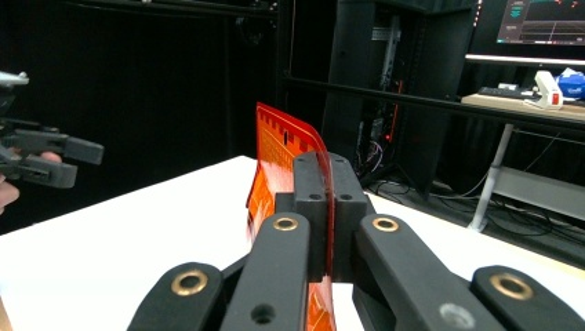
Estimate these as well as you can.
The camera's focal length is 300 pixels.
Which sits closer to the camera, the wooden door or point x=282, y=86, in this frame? wooden door not visible
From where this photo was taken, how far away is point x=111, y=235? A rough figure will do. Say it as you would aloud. four hundred fifty-eight millimetres
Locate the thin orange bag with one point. x=278, y=162
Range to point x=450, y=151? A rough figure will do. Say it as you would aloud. one thousand nine hundred twenty-two millimetres
